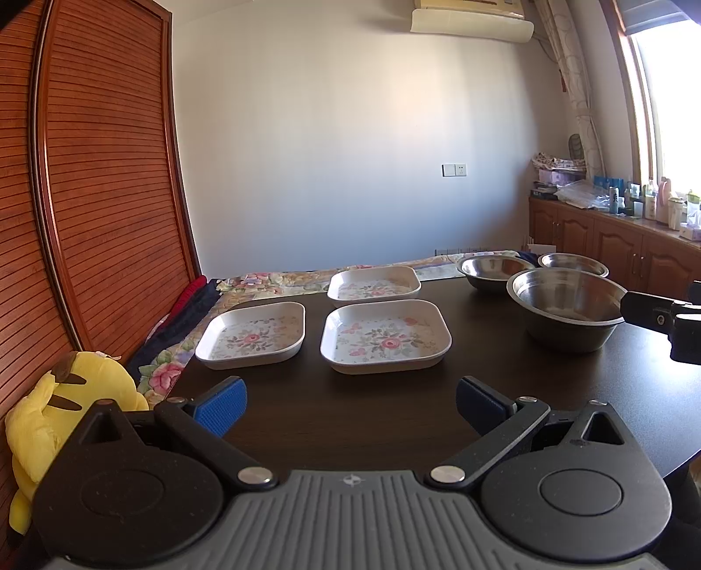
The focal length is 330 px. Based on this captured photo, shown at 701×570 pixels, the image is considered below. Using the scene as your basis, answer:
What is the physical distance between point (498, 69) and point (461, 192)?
99.8cm

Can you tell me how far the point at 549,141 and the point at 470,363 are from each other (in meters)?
2.372

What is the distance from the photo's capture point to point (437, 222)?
2.127 m

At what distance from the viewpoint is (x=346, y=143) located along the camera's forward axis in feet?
6.350

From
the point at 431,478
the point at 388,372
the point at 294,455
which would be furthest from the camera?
the point at 388,372

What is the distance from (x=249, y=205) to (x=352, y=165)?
0.741 meters

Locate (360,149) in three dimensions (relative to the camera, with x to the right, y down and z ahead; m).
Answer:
(0.040, -1.009, 1.952)

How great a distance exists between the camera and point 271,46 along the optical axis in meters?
1.648

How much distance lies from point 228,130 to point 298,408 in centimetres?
218.8

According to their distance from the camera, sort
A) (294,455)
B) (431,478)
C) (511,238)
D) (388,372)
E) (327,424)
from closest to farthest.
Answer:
(431,478)
(294,455)
(327,424)
(388,372)
(511,238)

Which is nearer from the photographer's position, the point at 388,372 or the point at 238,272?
the point at 388,372

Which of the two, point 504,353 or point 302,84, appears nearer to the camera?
point 504,353

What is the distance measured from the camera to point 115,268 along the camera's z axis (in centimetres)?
77.3

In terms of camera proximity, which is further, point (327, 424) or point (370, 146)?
point (370, 146)

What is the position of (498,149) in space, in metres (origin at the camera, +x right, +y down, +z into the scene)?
(0.998, -1.080, 1.917)

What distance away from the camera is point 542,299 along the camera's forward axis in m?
0.390

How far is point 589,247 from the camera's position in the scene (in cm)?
144.8

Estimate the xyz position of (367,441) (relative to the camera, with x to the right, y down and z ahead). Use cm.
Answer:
(1.1, 11.1, 25.4)

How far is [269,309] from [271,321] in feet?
0.068

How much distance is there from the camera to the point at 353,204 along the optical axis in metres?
2.091

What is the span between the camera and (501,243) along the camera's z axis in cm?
216.7

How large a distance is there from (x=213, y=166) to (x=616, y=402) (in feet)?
7.805

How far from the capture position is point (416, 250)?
220.2 centimetres
